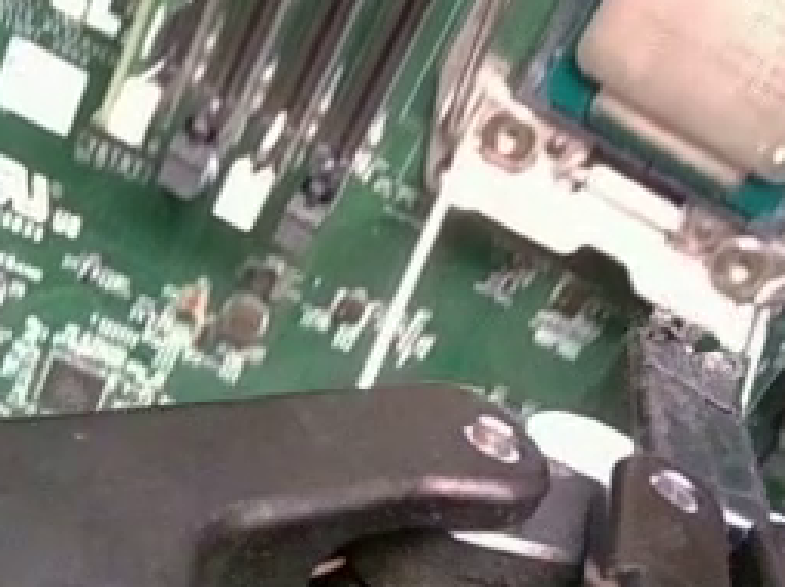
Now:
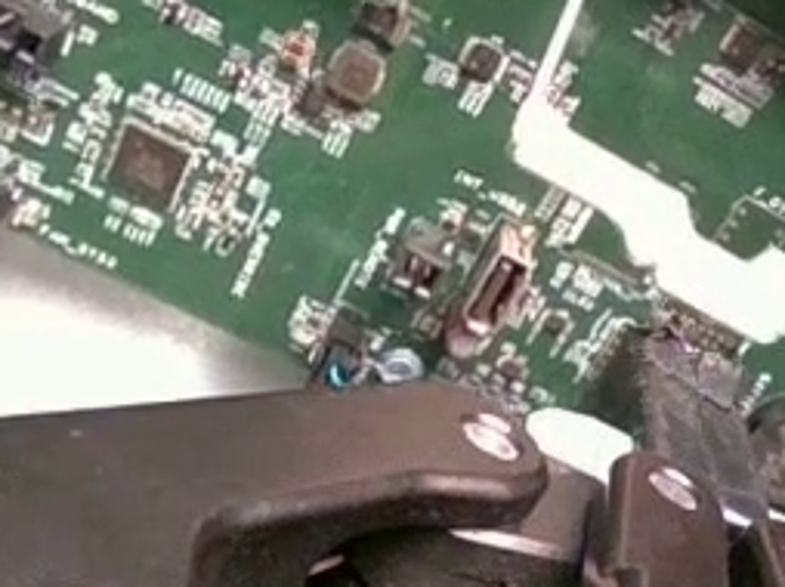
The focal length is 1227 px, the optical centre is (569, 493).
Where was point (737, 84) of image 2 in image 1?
[567, 326]
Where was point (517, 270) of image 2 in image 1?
hidden
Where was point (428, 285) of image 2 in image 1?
hidden
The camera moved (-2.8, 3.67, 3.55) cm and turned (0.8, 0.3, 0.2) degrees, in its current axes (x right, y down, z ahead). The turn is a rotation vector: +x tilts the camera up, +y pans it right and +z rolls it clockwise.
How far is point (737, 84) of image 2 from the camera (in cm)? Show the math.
Same point in image 1: (567, 326)
Lens distortion: small
With the camera's turn undone = (567, 326) rotated by (-0.8, -0.3, -0.2) degrees = (560, 343)
Disparity in y = 343 - 84 = 259 px
Pixels from centre = 343 - 493 = -150 px
Depth = (focal length · move down - pixels from centre · move ahead) / disparity = (1227 · 3.67 - (-150) · 3.55) / 259 = (4503.09 - (-532.5)) / 259 = 5035.59 / 259 = 19.4 cm
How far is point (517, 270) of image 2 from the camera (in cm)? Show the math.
Same point in image 1: hidden, so can't triangulate
Depth by eye ≈ 19.7 cm
